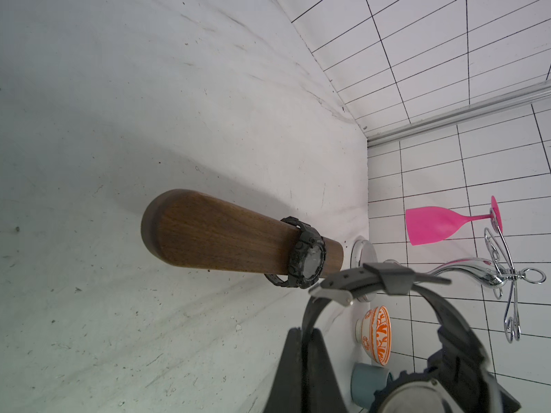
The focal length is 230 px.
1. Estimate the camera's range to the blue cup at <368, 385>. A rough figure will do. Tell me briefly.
Looks like 45 cm.
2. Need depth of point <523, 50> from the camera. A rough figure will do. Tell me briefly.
45 cm from the camera.
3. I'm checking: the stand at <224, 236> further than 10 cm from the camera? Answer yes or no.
yes
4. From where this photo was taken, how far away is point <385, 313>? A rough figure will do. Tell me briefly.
Depth: 53 cm.
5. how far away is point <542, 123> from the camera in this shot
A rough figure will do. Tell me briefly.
52 cm, roughly.
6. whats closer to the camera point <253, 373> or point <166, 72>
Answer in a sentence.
I'd say point <166, 72>.
